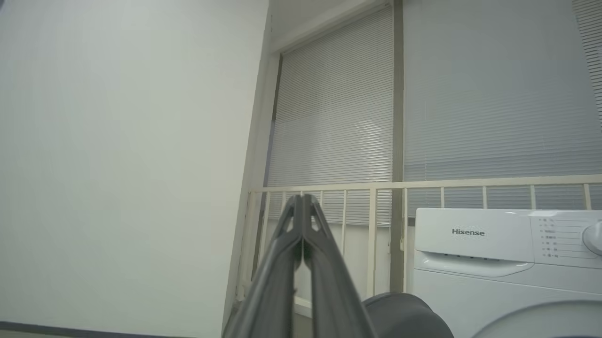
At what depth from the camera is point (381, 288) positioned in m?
0.89
